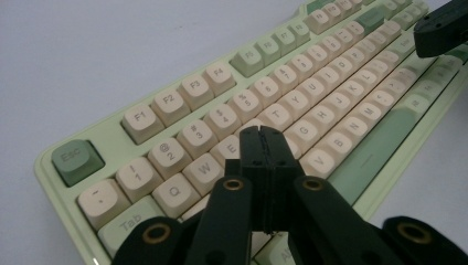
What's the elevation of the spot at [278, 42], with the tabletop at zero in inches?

1.4 in

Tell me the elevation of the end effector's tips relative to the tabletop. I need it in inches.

2.0 in

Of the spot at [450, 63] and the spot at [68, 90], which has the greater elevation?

the spot at [450, 63]

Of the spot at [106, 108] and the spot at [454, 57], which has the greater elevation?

the spot at [454, 57]

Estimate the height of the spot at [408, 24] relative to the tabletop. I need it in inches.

1.1 in

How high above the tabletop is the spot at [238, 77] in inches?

1.1 in

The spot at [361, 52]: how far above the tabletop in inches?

1.2 in

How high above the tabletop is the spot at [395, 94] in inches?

1.1 in

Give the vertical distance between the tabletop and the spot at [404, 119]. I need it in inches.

1.1 in

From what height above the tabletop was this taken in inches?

5.8 in

